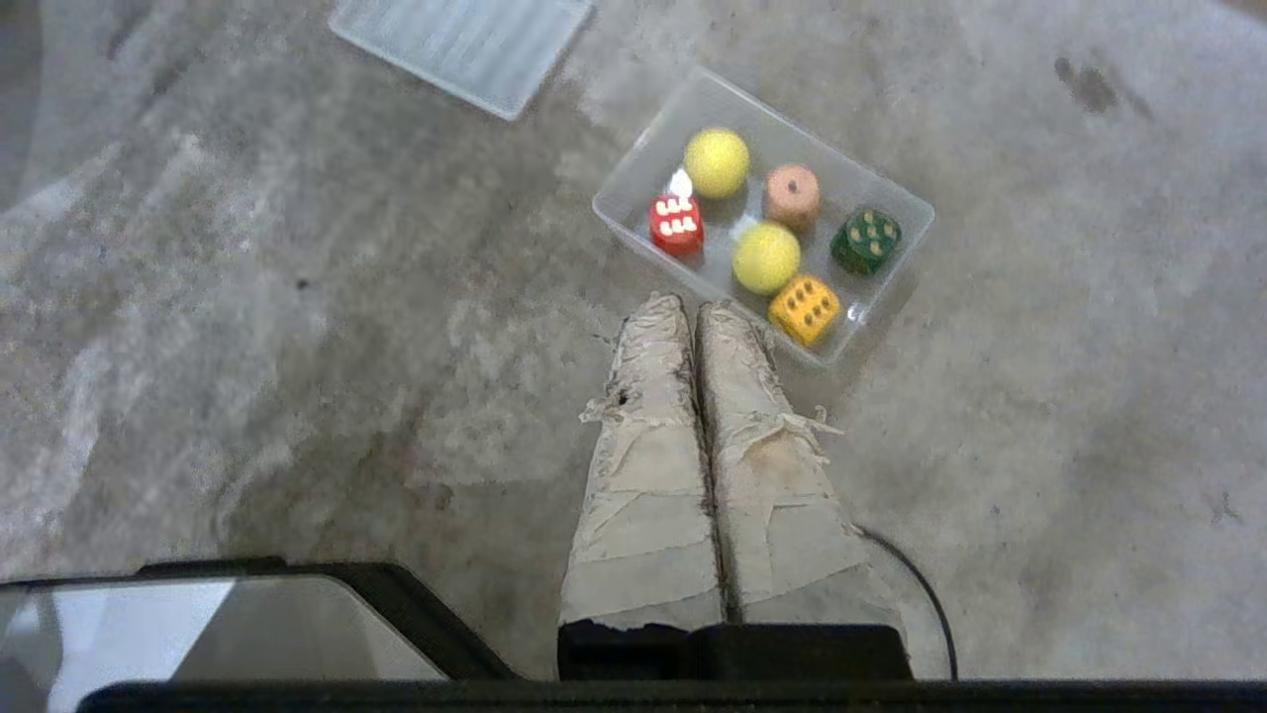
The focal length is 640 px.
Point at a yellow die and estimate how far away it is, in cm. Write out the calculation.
Pixel: (807, 305)
Edge pixels: (785, 331), (824, 284)
Apparent size = √((824 − 785)² + (331 − 284)²) = 61 px
Actual size ≈ 5.5 cm
Depth = focal length × actual size / apparent size = 640 × 5.5 / 61 = 57.7 cm
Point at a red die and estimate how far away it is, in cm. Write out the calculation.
Pixel: (675, 211)
Edge pixels: (649, 225), (703, 225)
Apparent size = 703 − 649 = 54 px
Actual size ≈ 5.0 cm
Depth = focal length × actual size / apparent size = 640 × 5.0 / 54 = 59.3 cm
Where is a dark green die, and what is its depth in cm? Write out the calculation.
Pixel: (864, 244)
Edge pixels: (844, 268), (886, 215)
Apparent size = √((886 − 844)² + (268 − 215)²) = 68 px
Actual size ≈ 5.9 cm
Depth = focal length × actual size / apparent size = 640 × 5.9 / 68 = 55.5 cm
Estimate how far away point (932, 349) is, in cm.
60.1
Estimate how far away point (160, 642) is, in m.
0.37
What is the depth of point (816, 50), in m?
0.67
